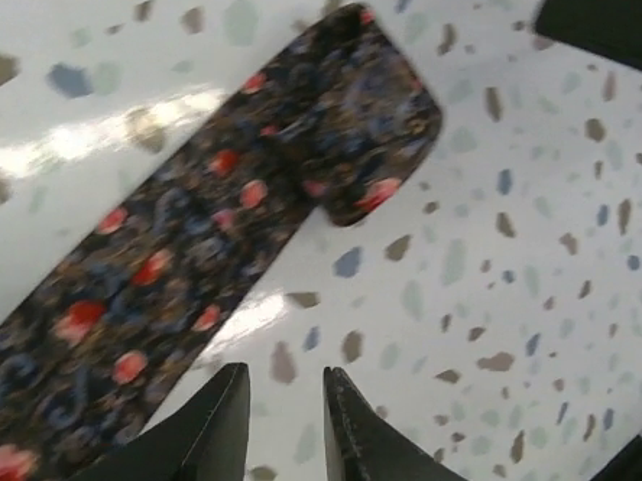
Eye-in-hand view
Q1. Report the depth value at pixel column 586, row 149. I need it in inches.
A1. 15.0

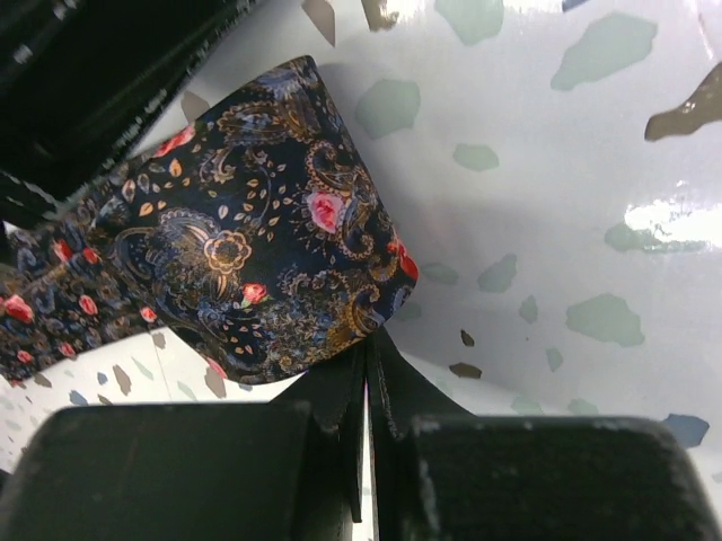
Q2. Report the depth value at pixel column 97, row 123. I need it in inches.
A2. 3.7

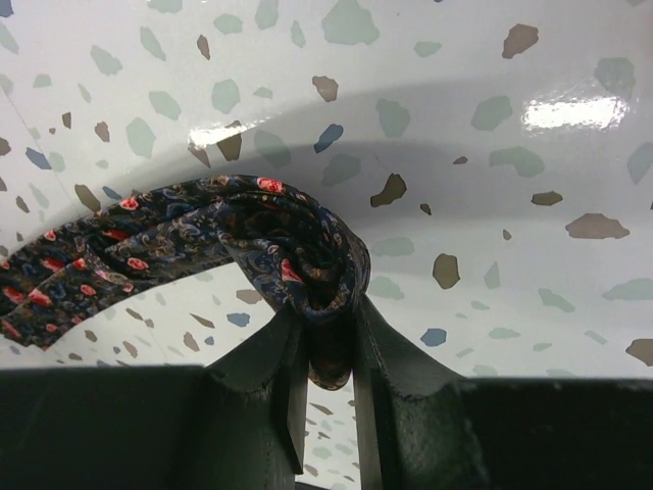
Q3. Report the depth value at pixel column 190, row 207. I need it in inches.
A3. 7.6

